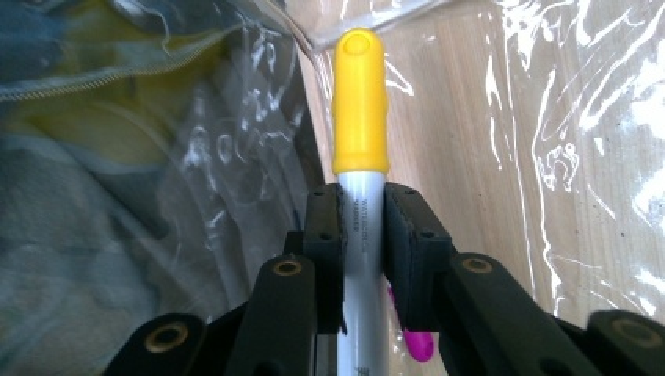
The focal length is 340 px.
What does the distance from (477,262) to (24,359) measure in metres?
0.240

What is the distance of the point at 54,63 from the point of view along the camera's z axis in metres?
0.229

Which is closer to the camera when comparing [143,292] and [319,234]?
[319,234]

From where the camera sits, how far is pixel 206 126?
254 millimetres

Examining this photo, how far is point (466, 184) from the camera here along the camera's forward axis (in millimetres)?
190

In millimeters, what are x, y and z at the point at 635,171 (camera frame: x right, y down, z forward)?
(151, -9, 168)

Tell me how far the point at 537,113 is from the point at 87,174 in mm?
266

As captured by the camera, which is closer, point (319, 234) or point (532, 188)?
point (319, 234)

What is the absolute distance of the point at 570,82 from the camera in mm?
172

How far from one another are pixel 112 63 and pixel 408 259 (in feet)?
0.910

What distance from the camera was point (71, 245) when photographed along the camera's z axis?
0.657 feet

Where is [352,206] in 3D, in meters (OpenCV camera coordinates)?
(0.006, 0.005, 0.104)

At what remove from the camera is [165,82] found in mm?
256

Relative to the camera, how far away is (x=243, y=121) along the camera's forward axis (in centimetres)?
25.0

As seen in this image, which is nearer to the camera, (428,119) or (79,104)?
(428,119)

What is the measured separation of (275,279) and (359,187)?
46 millimetres

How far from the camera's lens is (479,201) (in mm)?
189

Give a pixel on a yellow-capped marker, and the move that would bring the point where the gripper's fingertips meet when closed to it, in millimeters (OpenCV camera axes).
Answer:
(361, 118), offset (1, -31, -3)
